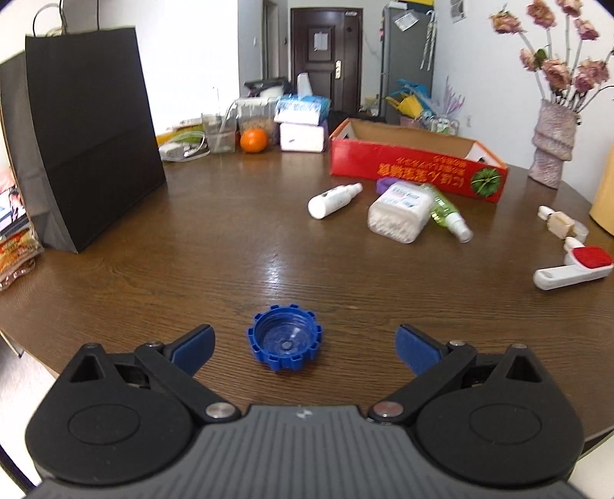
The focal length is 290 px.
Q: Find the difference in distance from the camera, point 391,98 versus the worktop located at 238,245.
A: Approximately 2225 mm
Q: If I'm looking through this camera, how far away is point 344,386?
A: Approximately 189 mm
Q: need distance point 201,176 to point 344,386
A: Approximately 469 mm
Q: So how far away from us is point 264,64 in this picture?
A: Approximately 3065 mm
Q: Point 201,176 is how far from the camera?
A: Approximately 515 mm
